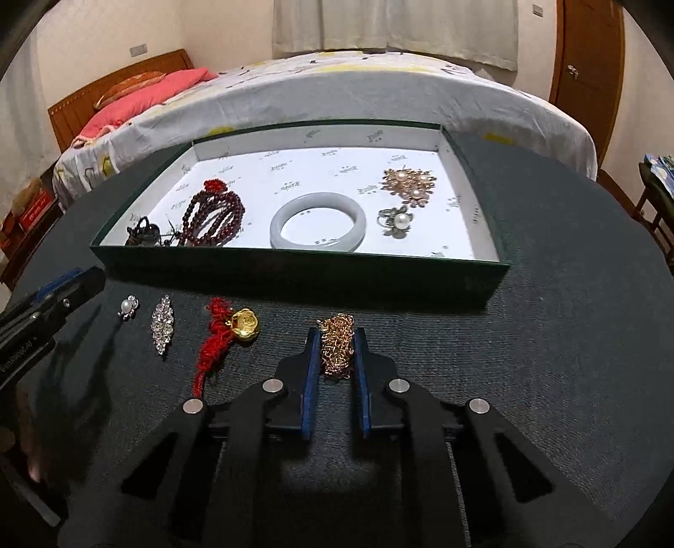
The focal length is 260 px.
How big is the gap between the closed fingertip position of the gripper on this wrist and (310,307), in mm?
28

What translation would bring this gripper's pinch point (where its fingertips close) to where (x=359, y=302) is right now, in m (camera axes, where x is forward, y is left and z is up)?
(0.017, -0.012, 0.019)

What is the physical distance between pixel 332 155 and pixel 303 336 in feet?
0.681

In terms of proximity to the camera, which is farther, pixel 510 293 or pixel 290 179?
pixel 290 179

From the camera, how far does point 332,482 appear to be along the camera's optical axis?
0.086 meters

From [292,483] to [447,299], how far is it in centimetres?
12.6

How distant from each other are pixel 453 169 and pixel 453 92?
27.8cm

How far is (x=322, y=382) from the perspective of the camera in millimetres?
118

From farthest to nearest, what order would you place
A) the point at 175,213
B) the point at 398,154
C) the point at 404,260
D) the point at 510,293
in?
the point at 398,154 → the point at 175,213 → the point at 510,293 → the point at 404,260

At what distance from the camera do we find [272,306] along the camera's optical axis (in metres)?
0.148

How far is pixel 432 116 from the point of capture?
1.250 feet

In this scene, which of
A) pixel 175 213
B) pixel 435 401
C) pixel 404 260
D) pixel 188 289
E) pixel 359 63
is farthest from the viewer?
pixel 359 63

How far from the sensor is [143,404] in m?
0.108

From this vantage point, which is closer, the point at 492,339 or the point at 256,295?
the point at 492,339

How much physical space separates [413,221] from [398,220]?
0.022m

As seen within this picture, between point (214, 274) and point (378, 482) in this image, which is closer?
point (378, 482)

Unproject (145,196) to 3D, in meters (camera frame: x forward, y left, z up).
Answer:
(0.227, 0.218, 0.085)

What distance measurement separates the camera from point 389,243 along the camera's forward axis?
17.3 centimetres

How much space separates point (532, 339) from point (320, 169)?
234mm

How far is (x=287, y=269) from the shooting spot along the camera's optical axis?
0.137 m

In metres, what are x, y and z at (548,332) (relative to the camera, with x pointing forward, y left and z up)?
(0.120, -0.133, -0.038)

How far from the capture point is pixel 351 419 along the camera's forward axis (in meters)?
0.106

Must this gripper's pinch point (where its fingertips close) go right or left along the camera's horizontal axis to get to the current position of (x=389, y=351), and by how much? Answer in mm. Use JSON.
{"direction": "right", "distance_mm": 26}

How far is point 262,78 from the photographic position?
0.564 m

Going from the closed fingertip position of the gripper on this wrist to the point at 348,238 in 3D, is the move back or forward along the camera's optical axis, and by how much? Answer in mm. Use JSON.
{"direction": "forward", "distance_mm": 39}

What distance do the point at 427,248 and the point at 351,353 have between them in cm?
9.1

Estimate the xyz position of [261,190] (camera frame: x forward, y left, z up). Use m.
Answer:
(0.231, 0.071, 0.077)
